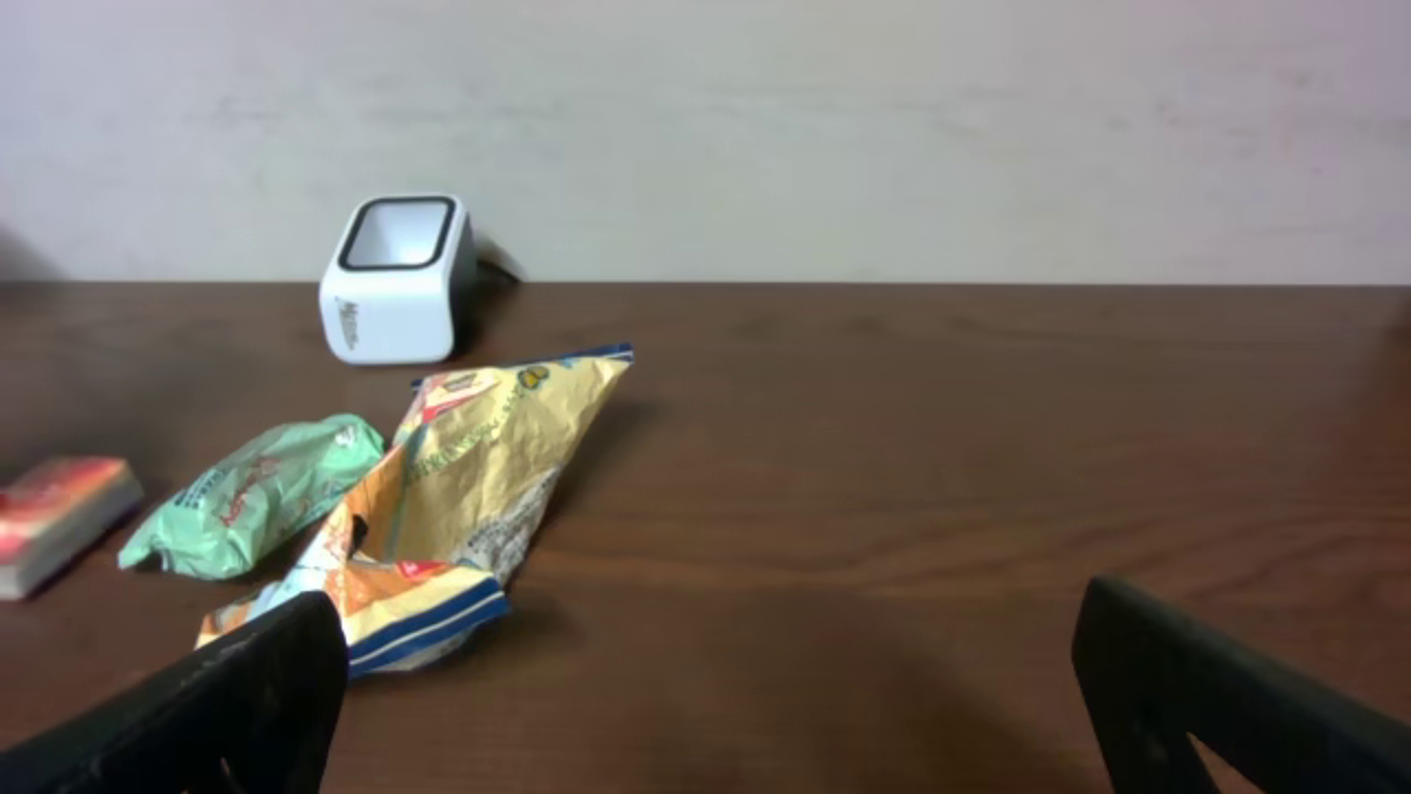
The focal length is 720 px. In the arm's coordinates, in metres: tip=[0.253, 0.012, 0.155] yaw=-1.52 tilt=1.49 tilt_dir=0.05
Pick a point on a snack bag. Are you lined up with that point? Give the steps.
Snack bag: at (475, 497)
Where the gripper would land if lowered straight down: below the picture
Error right in the picture ≈ -0.111 m
Error up in the picture ≈ 0.203 m
Picture right, in the arm's axes = (cos(yaw), sin(yaw)) = (cos(-1.52), sin(-1.52)) = (0.051, -0.999)
Picture up, in the arm's axes = (-sin(yaw), cos(yaw)) = (0.999, 0.051)
Move = error right · picture right + error up · picture up = -0.111 · (0.051, -0.999) + 0.203 · (0.999, 0.051) = (0.197, 0.121) m
New position = tip + move = (0.253, 0.012) + (0.197, 0.121) = (0.450, 0.133) m
Length of the move = √(0.197² + 0.121²) = 0.231 m
Lined up (within 0.02 m)? 0.231 ≥ 0.02, so no
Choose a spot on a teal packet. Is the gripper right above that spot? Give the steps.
Teal packet: at (254, 490)
Where the gripper would land if lowered straight down: below the picture
Error right in the picture ≈ -0.211 m
Error up in the picture ≈ 0.198 m
Picture right, in the arm's axes = (cos(yaw), sin(yaw)) = (cos(-1.52), sin(-1.52)) = (0.051, -0.999)
Picture up, in the arm's axes = (-sin(yaw), cos(yaw)) = (0.999, 0.051)
Move = error right · picture right + error up · picture up = -0.211 · (0.051, -0.999) + 0.198 · (0.999, 0.051) = (0.187, 0.221) m
New position = tip + move = (0.253, 0.012) + (0.187, 0.221) = (0.440, 0.233) m
Length of the move = √(0.187² + 0.221²) = 0.289 m
Lined up (within 0.02 m)? 0.289 ≥ 0.02, so no
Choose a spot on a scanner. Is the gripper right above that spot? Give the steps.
Scanner: at (400, 274)
Where the gripper would land if lowered straight down: below the picture
Error right in the picture ≈ -0.204 m
Error up in the picture ≈ 0.387 m
Picture right, in the arm's axes = (cos(yaw), sin(yaw)) = (cos(-1.52), sin(-1.52)) = (0.051, -0.999)
Picture up, in the arm's axes = (-sin(yaw), cos(yaw)) = (0.999, 0.051)
Move = error right · picture right + error up · picture up = -0.204 · (0.051, -0.999) + 0.387 · (0.999, 0.051) = (0.376, 0.224) m
New position = tip + move = (0.253, 0.012) + (0.376, 0.224) = (0.629, 0.236) m
Length of the move = √(0.376² + 0.224²) = 0.438 m
Lined up (within 0.02 m)? 0.438 ≥ 0.02, so no
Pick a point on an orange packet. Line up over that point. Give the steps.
Orange packet: at (65, 519)
Where the gripper would land if lowered straight down: below the picture
Error right in the picture ≈ -0.296 m
Error up in the picture ≈ 0.188 m
Picture right, in the arm's axes = (cos(yaw), sin(yaw)) = (cos(-1.52), sin(-1.52)) = (0.051, -0.999)
Picture up, in the arm's axes = (-sin(yaw), cos(yaw)) = (0.999, 0.051)
Move = error right · picture right + error up · picture up = -0.296 · (0.051, -0.999) + 0.188 · (0.999, 0.051) = (0.173, 0.305) m
New position = tip + move = (0.253, 0.012) + (0.173, 0.305) = (0.426, 0.317) m
Length of the move = √(0.173² + 0.305²) = 0.351 m
Lined up to begin with (within 0.02 m)? 0.351 ≥ 0.02, so no
